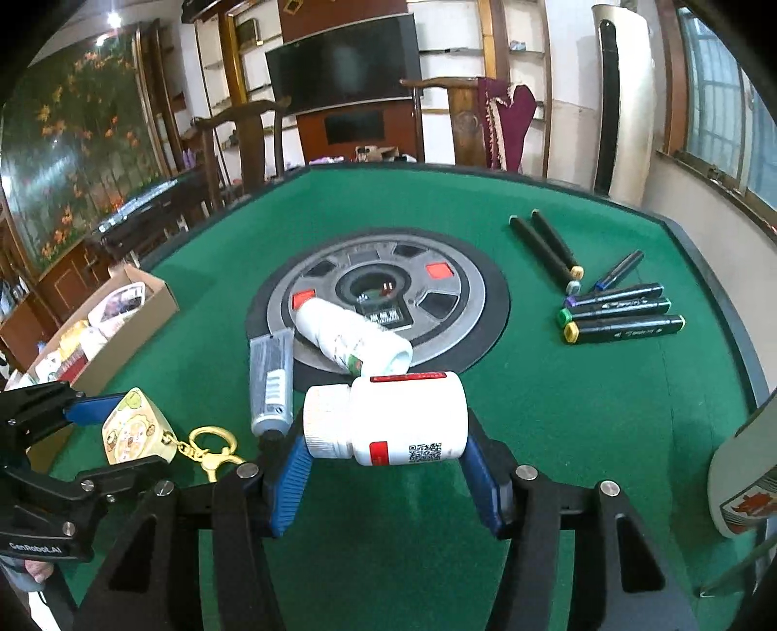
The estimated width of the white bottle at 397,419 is three centimetres.
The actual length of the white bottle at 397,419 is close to six centimetres.
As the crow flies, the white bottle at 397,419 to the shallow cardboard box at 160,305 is twenty-nine centimetres.
